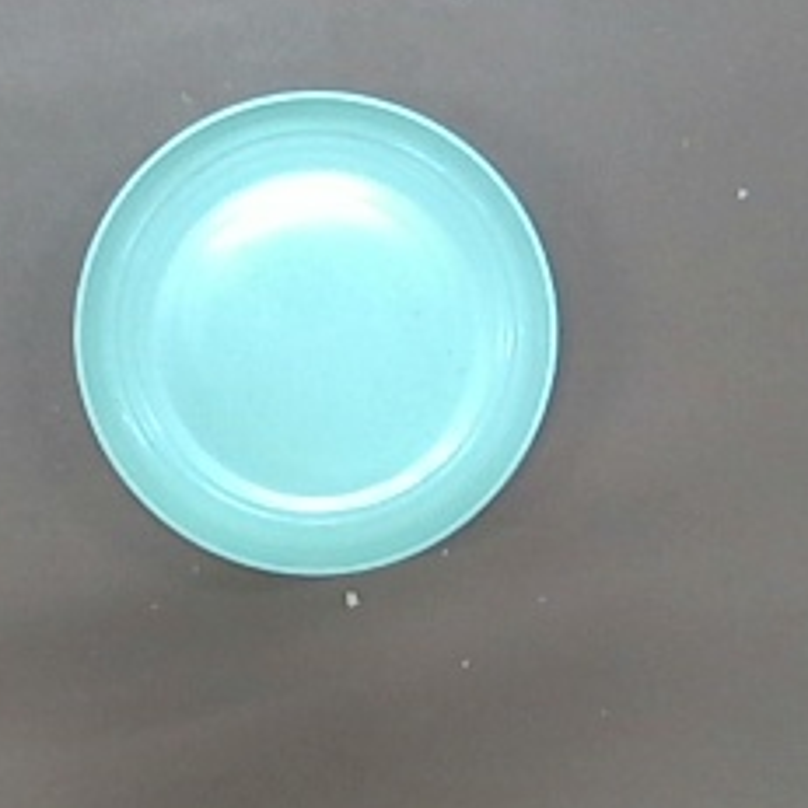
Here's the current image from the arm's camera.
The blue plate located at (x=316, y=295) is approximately 19.7 centimetres in width.
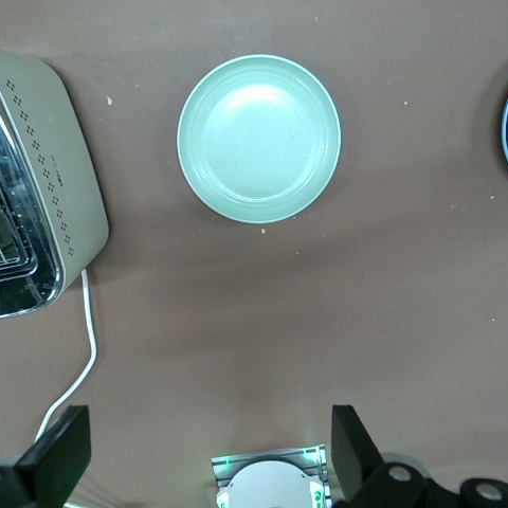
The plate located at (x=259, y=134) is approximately 19.9 centimetres in width.
